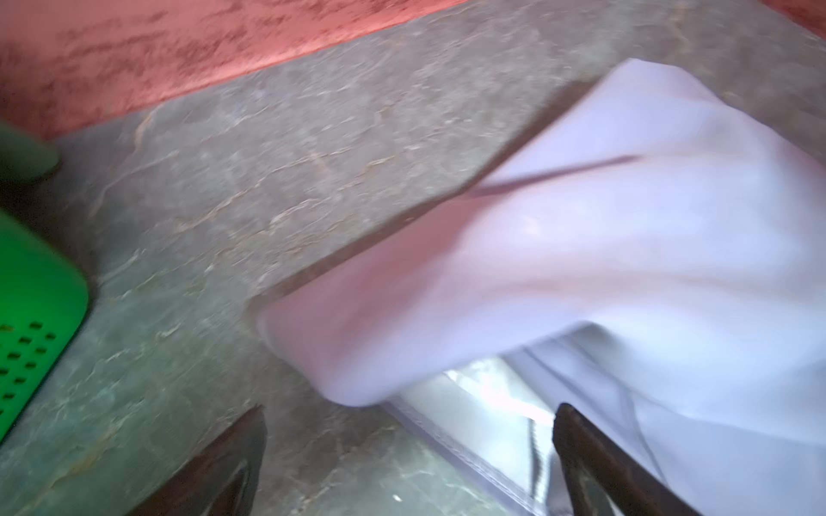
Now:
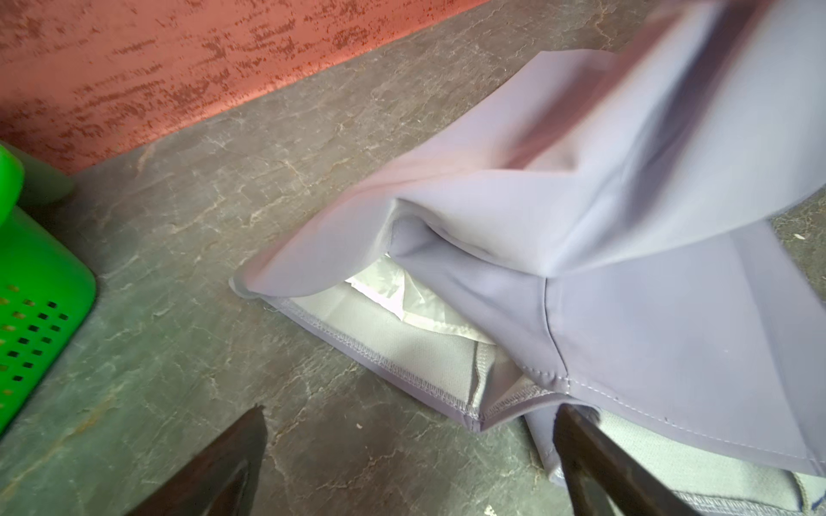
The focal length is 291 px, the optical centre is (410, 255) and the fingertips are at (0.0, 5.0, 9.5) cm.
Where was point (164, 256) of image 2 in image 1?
[169, 259]
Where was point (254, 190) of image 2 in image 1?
[275, 186]
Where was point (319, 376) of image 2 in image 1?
[352, 433]
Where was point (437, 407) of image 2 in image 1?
[492, 491]
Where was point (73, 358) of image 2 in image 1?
[64, 380]
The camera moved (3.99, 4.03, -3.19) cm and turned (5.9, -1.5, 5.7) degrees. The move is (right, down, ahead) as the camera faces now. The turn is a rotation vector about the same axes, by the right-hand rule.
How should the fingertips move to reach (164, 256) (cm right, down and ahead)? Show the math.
Match in image 1: (169, 259)
Lens distortion: small
Corrected for the turn = (169, 259) rotated by (-5.9, 1.5, -5.7) degrees = (182, 312)
Disparity in y = 312 − 256 = 56 px
Pixels from centre = 312 − 255 = 57 px
Depth = (focal length × move down − pixels from centre × move ahead) ÷ disparity = (291 × 4.03 − 57 × (-3.19)) ÷ 56 = (1172.73 − (-181.83)) ÷ 56 = 1354.56 ÷ 56 = 24.2 cm
Right of the camera = (x − centre x) × depth ÷ focal length = (164 − 410) × 24.2 ÷ 291 = -20.5 cm
Down from the camera = (y − centre y) × depth ÷ focal length = (256 − 255) × 24.2 ÷ 291 = 0.1 cm
From the fingertips = (right, down, depth) − fingertips = (-20.5, 0.1, 24.2) − (0.0, 5.0, 9.5) = (-20.5, -4.9, 14.7) cm
Is that point where the fingertips would close? no
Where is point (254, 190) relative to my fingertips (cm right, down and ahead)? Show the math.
Match in image 1: (275, 186)
Lens distortion: small
Corrected for the turn = (275, 186) rotated by (-5.9, 1.5, -5.7) degrees = (282, 230)
Disparity in y = 230 − 190 = 40 px
Pixels from centre = 230 − 255 = -25 px
Depth = (focal length × move down − pixels from centre × move ahead) ÷ disparity = (291 × 4.03 − (-25) × (-3.19)) ÷ 40 = (1172.73 − 79.75) ÷ 40 = 1092.98 ÷ 40 = 27.3 cm
Right of the camera ≈ -14.7 cm
Down from the camera ≈ -5.8 cm
From the fingertips = (right, down, depth) − fingertips = (-14.7, -5.8, 27.3) − (0.0, 5.0, 9.5) = (-14.7, -10.8, 17.8) cm
Is that point where the fingertips would close? no
